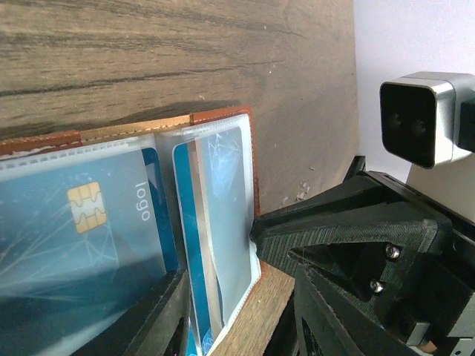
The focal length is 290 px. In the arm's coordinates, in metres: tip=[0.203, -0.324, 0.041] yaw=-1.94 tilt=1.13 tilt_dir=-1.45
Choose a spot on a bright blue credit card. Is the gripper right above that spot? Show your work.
Bright blue credit card: at (83, 250)
Spot straight below the gripper: (192, 277)
Error right in the image ≈ -0.041 m
Error up in the image ≈ 0.017 m
Image right, in the arm's axes = (cos(yaw), sin(yaw)) = (cos(-1.94), sin(-1.94)) = (-0.361, -0.933)
Image up, in the arm's axes = (-sin(yaw), cos(yaw)) = (0.933, -0.361)
Move = error right × image right + error up × image up = -0.041 × (-0.361, -0.933) + 0.017 × (0.933, -0.361) = (0.031, 0.032) m
Goal = tip + move = (0.203, -0.324) + (0.031, 0.032) = (0.234, -0.292) m
Distance to move = √(0.031² + 0.032²) = 0.045 m
Lined up (within 0.02 m)? 0.045 ≥ 0.02, so no
